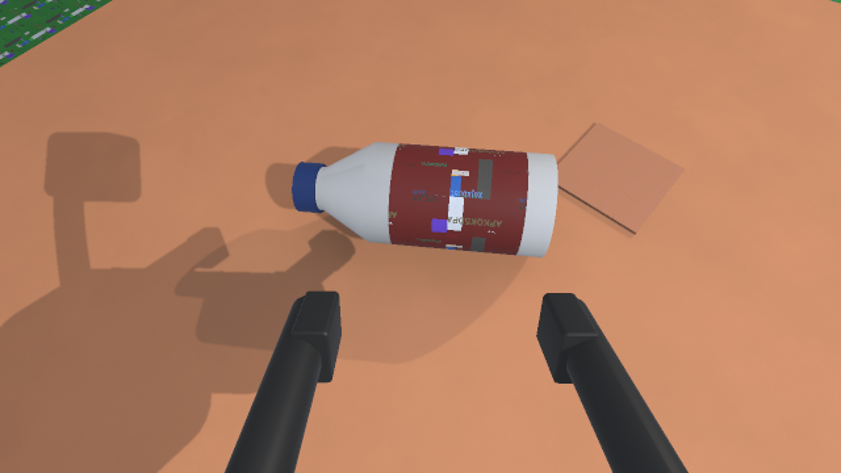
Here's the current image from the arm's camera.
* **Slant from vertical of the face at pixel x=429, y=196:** 56°
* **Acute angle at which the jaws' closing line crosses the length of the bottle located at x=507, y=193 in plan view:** 7°
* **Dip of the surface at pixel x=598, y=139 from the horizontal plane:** 0°
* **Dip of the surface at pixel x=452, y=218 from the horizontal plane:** 56°
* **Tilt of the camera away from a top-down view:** 31°
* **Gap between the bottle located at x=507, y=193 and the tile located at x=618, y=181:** 2.2 cm
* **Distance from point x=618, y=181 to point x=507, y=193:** 11.1 cm
